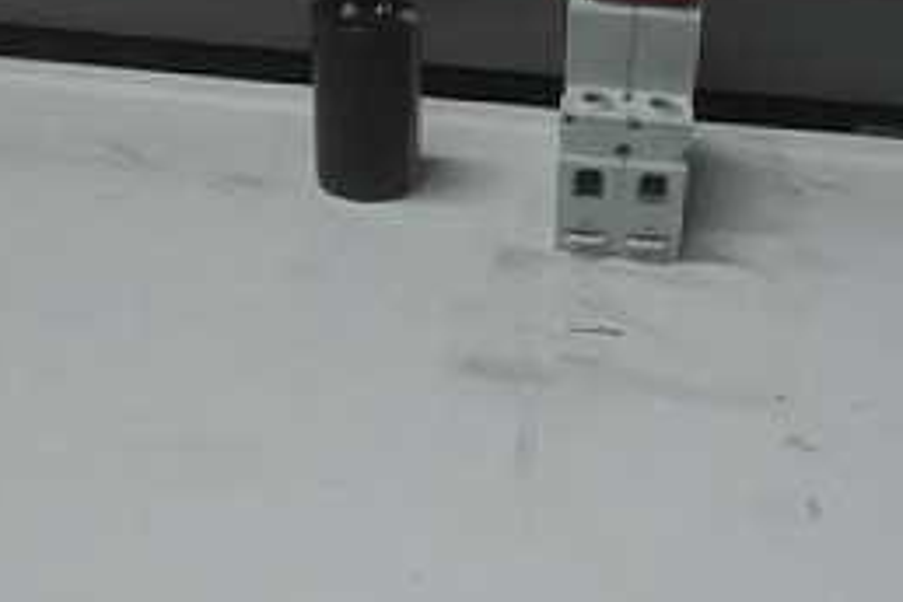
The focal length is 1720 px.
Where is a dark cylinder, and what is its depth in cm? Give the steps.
Pixel: (362, 29)
Edges: (313, 94), (418, 94)
Apparent size = 418 − 313 = 105 px
Physical size ≈ 2.9 cm
Distance from the camera = focal length × physical size / apparent size = 1720 × 2.9 / 105 = 47.5 cm
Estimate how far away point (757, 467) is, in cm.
40.9
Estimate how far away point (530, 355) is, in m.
0.44
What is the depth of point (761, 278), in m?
0.48
